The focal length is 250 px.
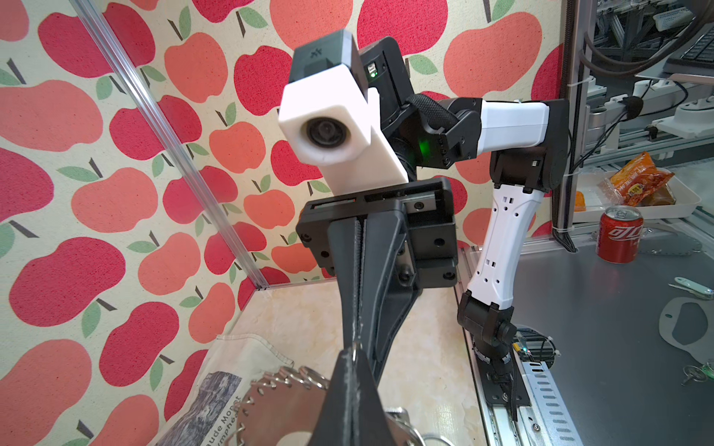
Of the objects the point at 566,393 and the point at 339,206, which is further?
the point at 566,393

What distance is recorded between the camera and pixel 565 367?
0.456 metres

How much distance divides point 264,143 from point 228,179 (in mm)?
190

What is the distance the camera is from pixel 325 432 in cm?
6.0

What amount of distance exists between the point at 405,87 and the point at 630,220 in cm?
62.8

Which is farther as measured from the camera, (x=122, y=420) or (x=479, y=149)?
(x=122, y=420)

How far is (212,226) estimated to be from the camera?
2.888 feet

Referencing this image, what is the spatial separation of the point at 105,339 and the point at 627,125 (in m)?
1.804

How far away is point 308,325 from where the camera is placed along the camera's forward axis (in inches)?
28.99

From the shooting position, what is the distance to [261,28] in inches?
22.96

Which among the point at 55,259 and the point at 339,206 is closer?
the point at 339,206

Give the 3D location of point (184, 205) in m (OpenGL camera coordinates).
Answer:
(-0.531, 0.038, -0.795)

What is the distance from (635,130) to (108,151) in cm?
174.3

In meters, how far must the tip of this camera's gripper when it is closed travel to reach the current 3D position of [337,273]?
0.046

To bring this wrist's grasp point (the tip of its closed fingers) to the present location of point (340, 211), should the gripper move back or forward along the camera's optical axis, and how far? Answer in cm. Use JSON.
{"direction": "forward", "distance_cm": 6.5}

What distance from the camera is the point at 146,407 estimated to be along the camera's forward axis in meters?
0.610

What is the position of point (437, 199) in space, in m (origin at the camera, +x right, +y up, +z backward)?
(0.051, 0.011, -0.148)

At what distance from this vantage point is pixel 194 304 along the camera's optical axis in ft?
2.533

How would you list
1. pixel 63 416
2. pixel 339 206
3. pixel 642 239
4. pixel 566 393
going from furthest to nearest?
pixel 642 239
pixel 63 416
pixel 566 393
pixel 339 206

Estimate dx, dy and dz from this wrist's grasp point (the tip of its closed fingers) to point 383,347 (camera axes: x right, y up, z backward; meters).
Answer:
(0.018, -0.012, -0.037)

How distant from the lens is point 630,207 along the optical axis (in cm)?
54.7

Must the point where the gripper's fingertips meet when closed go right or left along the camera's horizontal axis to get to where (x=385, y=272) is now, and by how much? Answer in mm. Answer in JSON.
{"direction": "right", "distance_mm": 18}

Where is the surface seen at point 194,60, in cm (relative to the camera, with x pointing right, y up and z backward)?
(-40.8, 38.5, -65.0)

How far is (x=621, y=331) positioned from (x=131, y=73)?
1267 millimetres

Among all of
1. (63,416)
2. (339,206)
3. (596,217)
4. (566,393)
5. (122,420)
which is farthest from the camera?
(596,217)

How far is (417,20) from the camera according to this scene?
0.526 meters

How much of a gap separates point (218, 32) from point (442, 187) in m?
0.718
